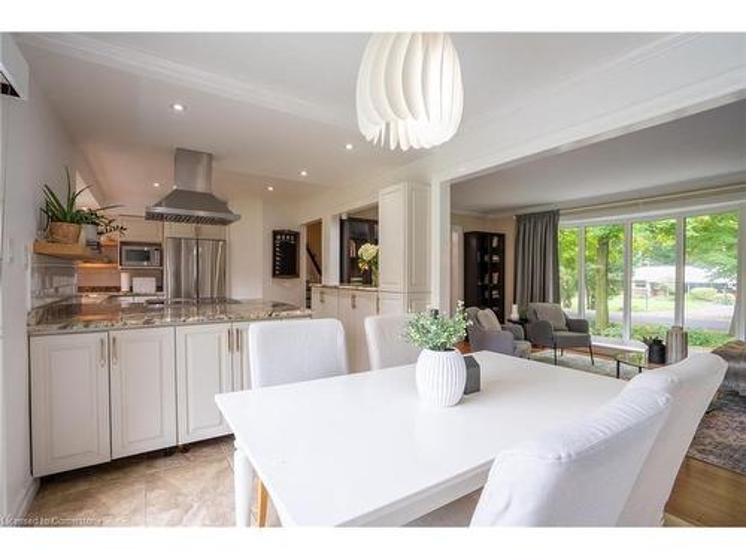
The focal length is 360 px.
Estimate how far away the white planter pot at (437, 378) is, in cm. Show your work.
Opposite edges: (441, 350), (441, 407)
Actual size ~ 19.2 cm
Apparent size = 407 - 350 = 57 px
Distance = focal length * actual size / apparent size = 360 * 19.2 / 57 = 121.3 cm
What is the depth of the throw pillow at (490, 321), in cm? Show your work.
Opposite edges: (478, 310), (501, 330)
Actual size ~ 36.5 cm
Apparent size = sqrt((501 - 478)**2 + (330 - 310)**2) = 30 px
Distance = focal length * actual size / apparent size = 360 * 36.5 / 30 = 438.0 cm
